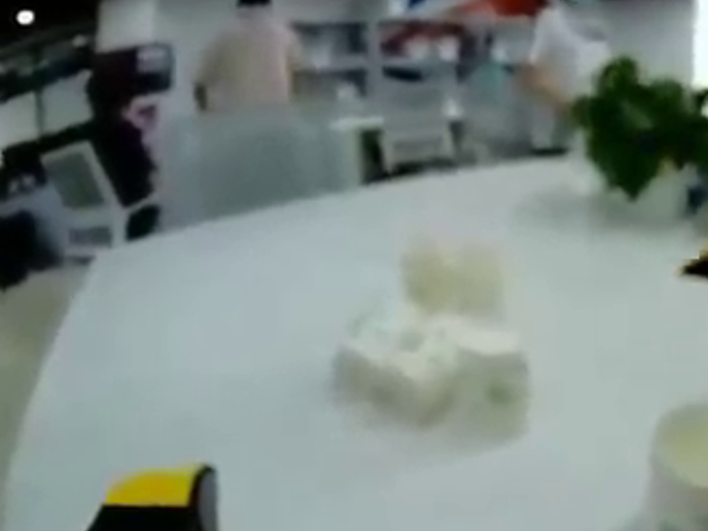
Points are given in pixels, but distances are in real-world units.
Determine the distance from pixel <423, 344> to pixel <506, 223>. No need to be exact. They're about 51 centimetres apart.
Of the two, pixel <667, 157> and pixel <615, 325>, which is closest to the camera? Looks like pixel <615, 325>.
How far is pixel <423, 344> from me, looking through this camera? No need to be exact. It's about 39 centimetres away.
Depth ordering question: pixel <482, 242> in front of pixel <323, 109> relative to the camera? Yes
